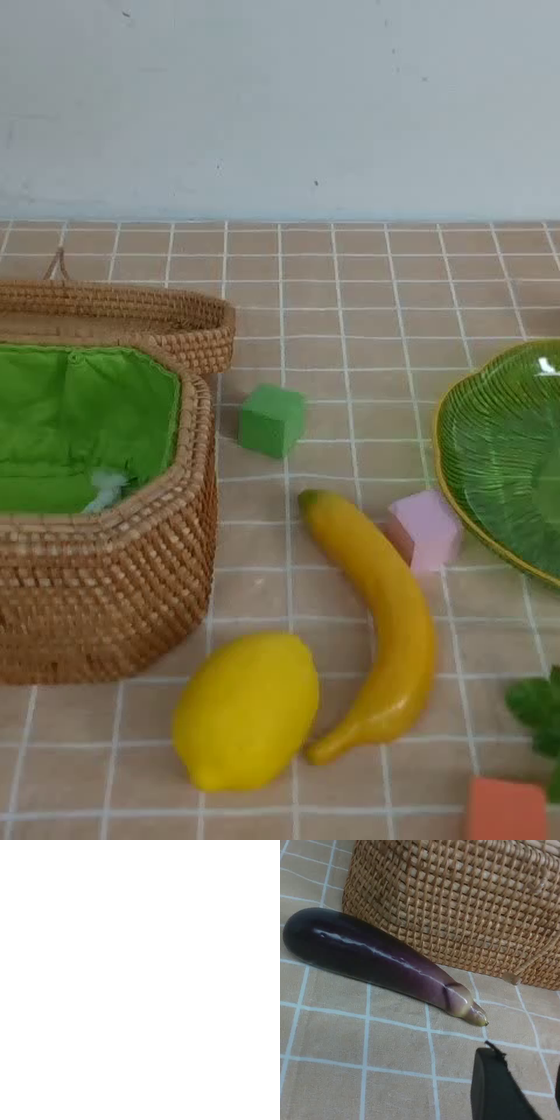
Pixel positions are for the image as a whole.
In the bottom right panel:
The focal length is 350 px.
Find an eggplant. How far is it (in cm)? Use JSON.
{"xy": [376, 960], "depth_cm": 25.0}
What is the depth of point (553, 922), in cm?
28.3
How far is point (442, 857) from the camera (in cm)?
24.4
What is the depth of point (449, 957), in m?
0.311
